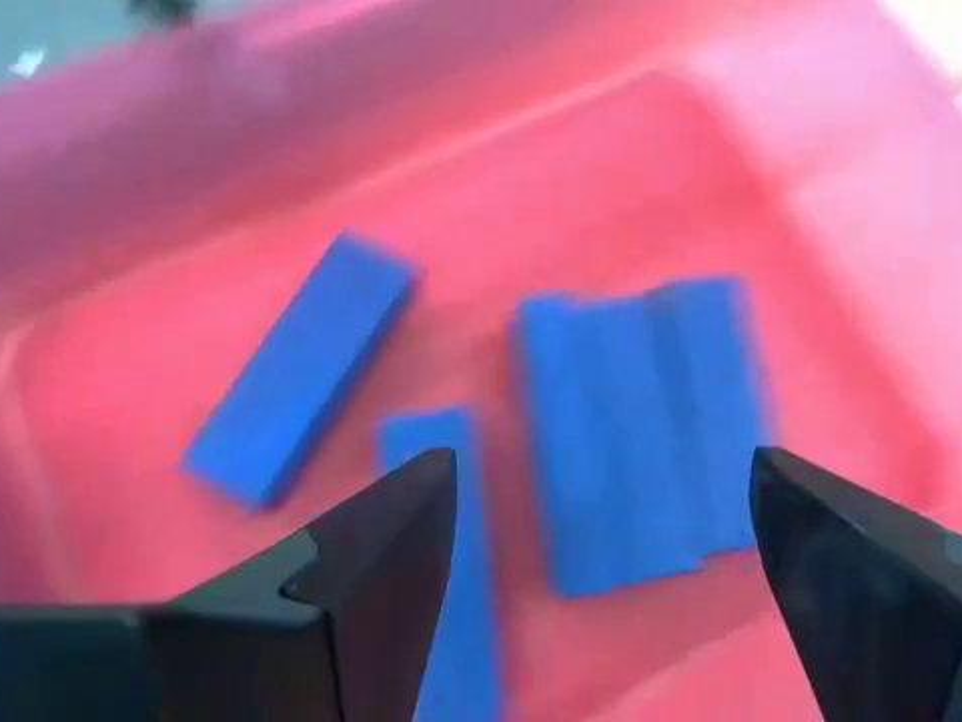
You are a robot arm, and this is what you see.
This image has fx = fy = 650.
1. To keep away from the small blue block @ column 718, row 400, should the gripper head left or head right?
left
2. If the pink tray @ column 598, row 147 is your reference, is the small blue block @ column 718, row 400 up or down in this image?
down
3. gripper goes 0.03 m forward, fingertips past the small blue block @ column 718, row 400?
no
4. Moving forward 0.08 m, would the gripper's fingertips go farther than the pink tray @ column 598, row 147?
no
